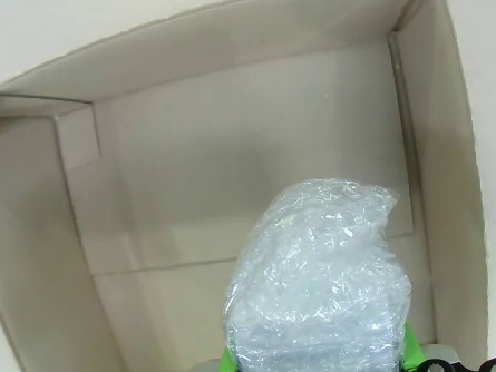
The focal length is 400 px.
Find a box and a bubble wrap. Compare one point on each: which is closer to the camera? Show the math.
Box: at (142, 145), depth ≈ 25.8 cm
Bubble wrap: at (315, 312), depth ≈ 10.8 cm
Compare the depths: 10.8 < 25.8
Closer: bubble wrap
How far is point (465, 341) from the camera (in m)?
0.194
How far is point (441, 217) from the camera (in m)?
0.208
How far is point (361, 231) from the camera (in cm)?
12.2
